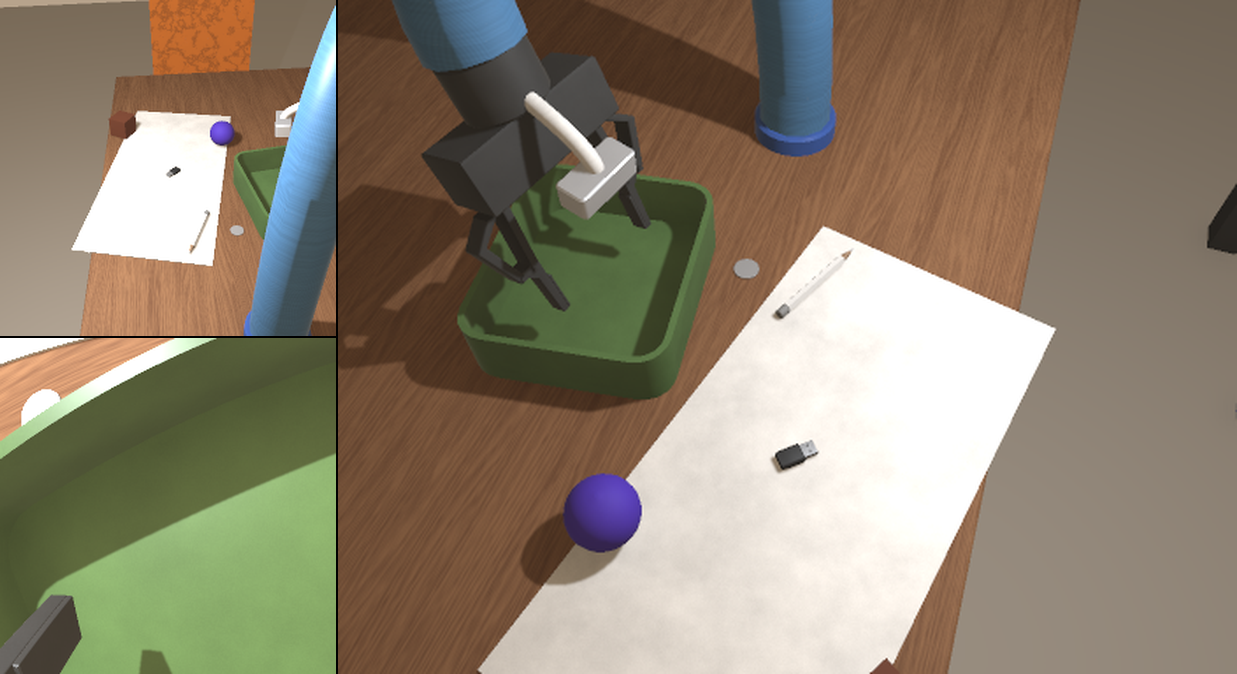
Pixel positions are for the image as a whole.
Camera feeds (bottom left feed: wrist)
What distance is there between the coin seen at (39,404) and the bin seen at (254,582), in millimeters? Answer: about 134mm
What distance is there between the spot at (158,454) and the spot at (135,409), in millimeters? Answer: about 33mm
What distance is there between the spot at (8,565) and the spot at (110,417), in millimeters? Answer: about 95mm
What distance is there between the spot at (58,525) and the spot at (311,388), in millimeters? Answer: about 126mm
